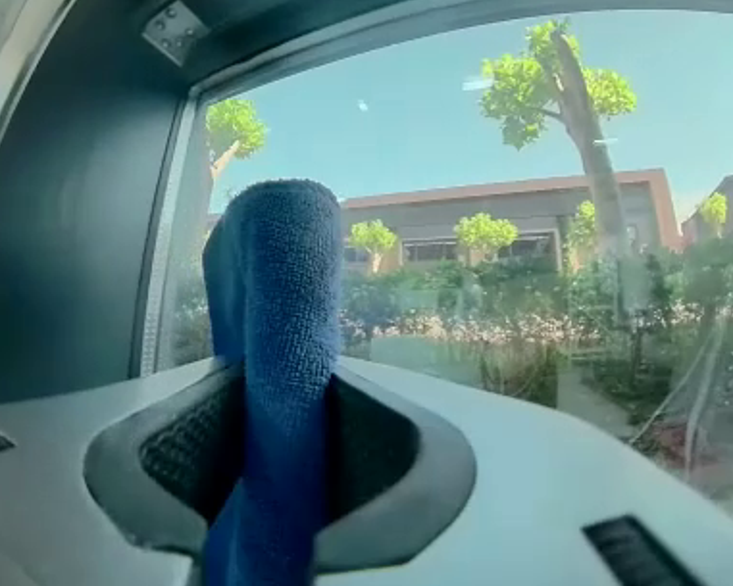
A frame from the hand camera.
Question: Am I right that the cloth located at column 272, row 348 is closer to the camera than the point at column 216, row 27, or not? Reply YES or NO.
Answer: YES.

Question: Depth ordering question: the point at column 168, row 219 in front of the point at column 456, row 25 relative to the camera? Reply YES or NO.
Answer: NO.

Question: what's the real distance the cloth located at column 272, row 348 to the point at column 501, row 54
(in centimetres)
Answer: 21.2

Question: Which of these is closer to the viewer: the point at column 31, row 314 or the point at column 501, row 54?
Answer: point at column 31, row 314

